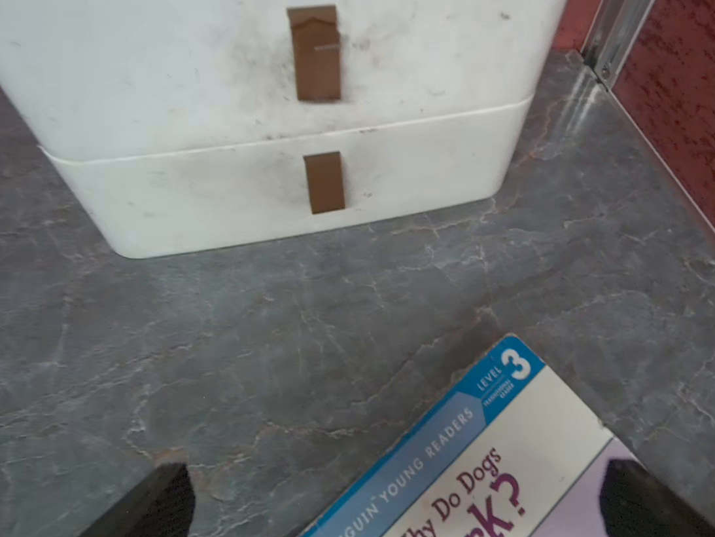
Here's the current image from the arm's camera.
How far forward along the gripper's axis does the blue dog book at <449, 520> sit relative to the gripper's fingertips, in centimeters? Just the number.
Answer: 5.8
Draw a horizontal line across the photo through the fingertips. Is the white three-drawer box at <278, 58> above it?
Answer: yes
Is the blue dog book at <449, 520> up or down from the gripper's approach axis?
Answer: down
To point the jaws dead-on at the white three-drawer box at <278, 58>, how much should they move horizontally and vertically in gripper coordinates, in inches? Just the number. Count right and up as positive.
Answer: [-2.0, 2.6]
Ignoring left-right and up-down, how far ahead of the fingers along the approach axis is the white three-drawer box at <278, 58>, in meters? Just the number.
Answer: 0.147
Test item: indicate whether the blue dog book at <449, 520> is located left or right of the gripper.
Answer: right
